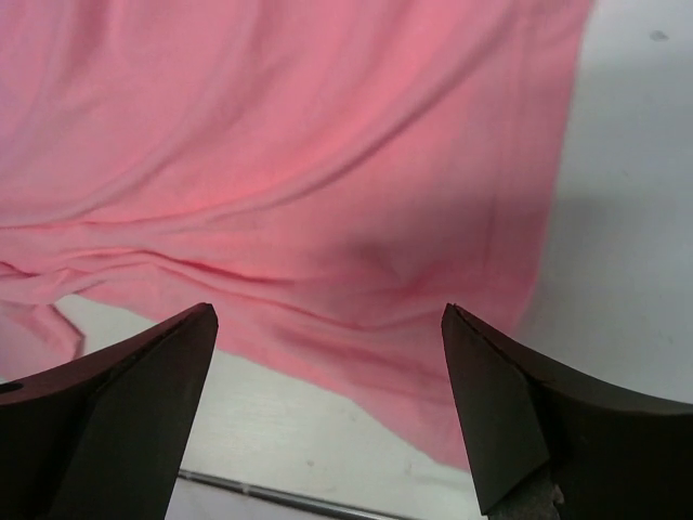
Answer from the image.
range offset the surface at (83, 303) behind the surface at (18, 495)	259mm.
the surface at (166, 60) camera range	202mm.
spatial distance the surface at (380, 122) to the surface at (404, 460)	222mm.
measured distance the surface at (166, 60) to the surface at (334, 77)	86mm.
